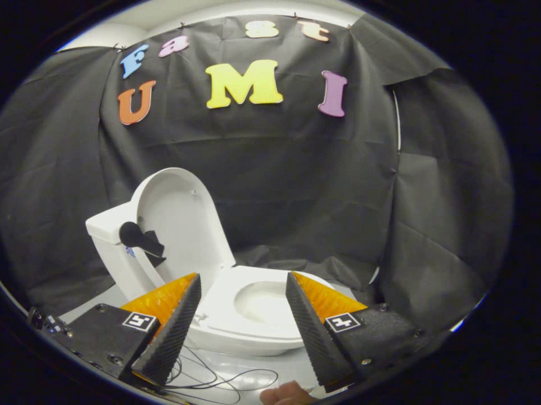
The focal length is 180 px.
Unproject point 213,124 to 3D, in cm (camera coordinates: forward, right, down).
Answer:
(83.0, -28.5, -47.4)

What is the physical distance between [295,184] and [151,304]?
3.063 feet

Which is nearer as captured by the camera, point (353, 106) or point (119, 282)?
point (119, 282)

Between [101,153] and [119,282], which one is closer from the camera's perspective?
[119,282]

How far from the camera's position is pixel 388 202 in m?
0.784

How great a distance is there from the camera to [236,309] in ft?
1.540

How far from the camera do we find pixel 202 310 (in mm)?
398

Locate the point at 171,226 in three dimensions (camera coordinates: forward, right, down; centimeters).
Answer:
(42.0, -25.6, 7.2)

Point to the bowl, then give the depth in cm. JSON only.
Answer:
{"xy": [265, 300], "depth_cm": 53.6}

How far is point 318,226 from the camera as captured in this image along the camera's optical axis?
1060mm

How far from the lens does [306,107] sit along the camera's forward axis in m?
0.780

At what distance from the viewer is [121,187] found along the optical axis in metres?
0.912

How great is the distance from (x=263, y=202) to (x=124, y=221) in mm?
802

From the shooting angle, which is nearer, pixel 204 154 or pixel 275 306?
pixel 275 306

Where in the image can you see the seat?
(225,323)

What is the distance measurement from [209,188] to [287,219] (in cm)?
49.4

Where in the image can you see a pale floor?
(276,365)

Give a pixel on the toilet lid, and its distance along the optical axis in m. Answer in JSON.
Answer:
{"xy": [180, 225], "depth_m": 0.460}

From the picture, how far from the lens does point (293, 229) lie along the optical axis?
108.3cm

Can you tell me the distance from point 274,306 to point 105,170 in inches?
53.50

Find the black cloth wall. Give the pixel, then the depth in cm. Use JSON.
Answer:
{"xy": [309, 186], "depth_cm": 97.1}

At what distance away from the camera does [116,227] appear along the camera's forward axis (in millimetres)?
237
